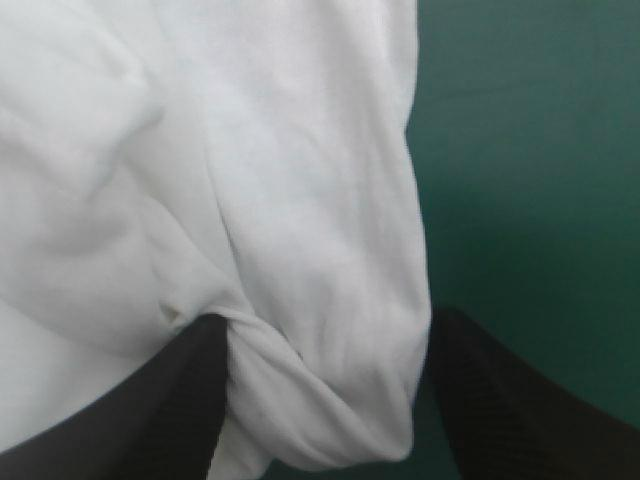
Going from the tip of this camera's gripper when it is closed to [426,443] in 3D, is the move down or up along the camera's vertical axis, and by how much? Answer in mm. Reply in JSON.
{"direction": "down", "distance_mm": 27}

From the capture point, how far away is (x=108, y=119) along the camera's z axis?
0.329 feet

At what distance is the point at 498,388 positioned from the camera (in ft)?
0.27

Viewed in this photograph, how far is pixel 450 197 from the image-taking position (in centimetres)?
10.7

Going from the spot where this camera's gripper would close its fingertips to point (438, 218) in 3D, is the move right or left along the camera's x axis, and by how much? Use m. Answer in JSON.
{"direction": "right", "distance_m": 0.025}

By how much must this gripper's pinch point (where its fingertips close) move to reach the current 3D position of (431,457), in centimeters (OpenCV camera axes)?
(2.8, 3.1, 0.9)

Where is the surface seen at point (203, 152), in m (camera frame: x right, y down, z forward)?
(-0.025, -0.014, 0.106)

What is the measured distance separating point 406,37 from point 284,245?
0.161 ft

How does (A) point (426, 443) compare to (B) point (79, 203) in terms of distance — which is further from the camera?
(A) point (426, 443)

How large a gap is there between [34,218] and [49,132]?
0.02 metres

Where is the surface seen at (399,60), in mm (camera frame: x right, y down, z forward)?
(16, -31, 97)

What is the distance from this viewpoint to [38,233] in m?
0.11

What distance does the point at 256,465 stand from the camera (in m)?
0.13

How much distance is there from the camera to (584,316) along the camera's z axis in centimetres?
11.6

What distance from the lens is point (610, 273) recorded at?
11.2cm

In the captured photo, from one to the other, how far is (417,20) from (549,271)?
0.205 ft

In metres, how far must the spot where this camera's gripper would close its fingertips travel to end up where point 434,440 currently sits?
0.04

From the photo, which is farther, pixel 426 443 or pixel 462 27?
pixel 426 443

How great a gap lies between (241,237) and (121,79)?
4.0 centimetres

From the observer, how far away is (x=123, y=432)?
0.07 meters

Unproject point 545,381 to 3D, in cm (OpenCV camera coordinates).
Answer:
(3.9, 2.8, 8.5)

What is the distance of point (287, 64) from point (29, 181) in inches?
2.31

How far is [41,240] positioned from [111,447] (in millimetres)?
56

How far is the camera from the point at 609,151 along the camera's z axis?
0.10m
